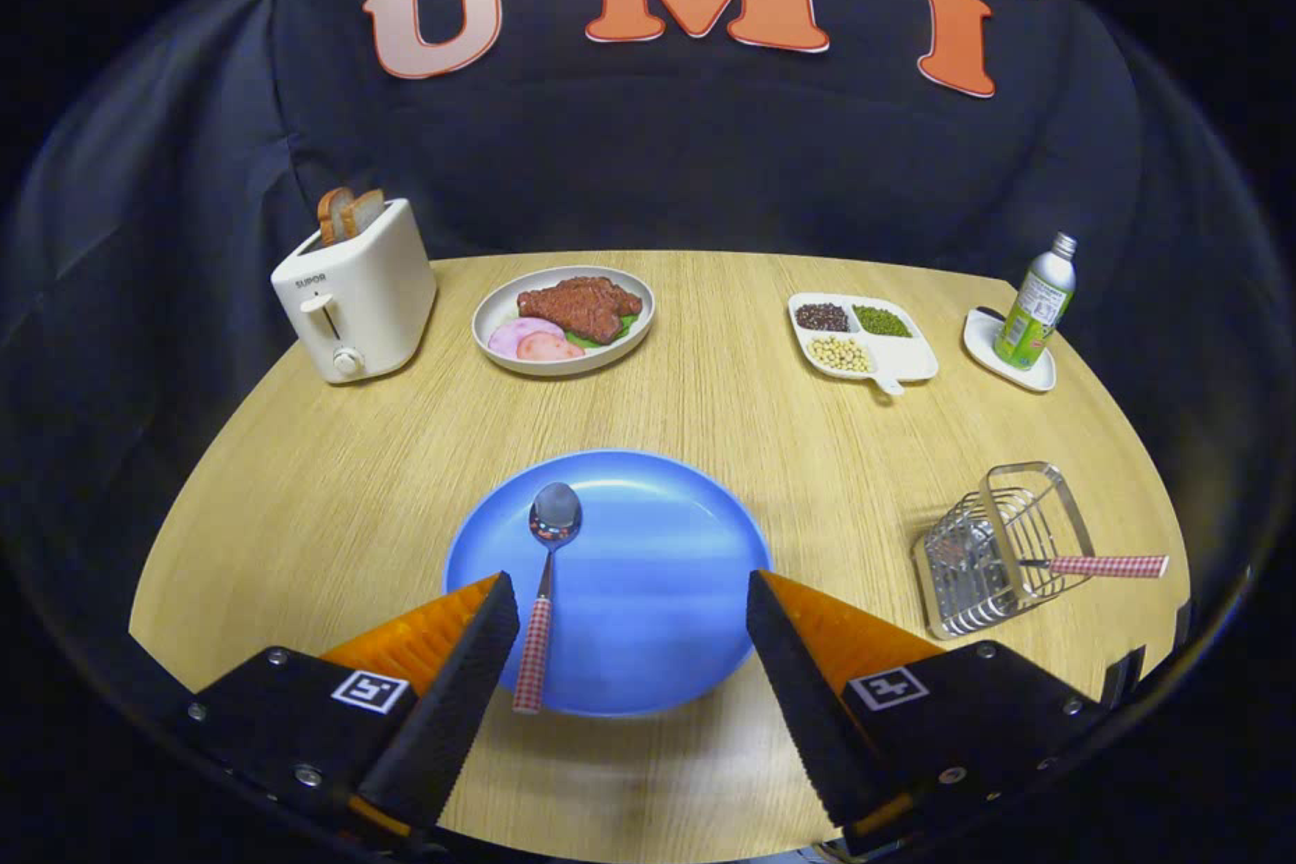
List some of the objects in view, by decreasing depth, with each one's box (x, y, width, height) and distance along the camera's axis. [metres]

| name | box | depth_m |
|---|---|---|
| white oval plate | [471, 265, 185, 111] | 0.513 |
| brown cooked meat | [517, 277, 125, 67] | 0.478 |
| white saucer | [963, 308, 93, 85] | 0.455 |
| white divided tray | [787, 293, 152, 101] | 0.407 |
| white toaster | [270, 199, 166, 186] | 0.381 |
| metal spoon | [513, 482, 70, 231] | 0.295 |
| blue plate | [445, 450, 326, 266] | 0.251 |

